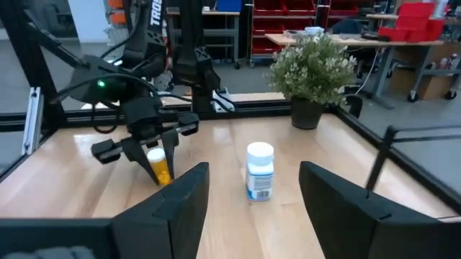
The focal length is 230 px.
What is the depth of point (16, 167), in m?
0.439
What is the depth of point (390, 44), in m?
2.380
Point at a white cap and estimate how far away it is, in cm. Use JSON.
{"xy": [260, 150], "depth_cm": 34.3}
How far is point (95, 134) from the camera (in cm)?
54.6
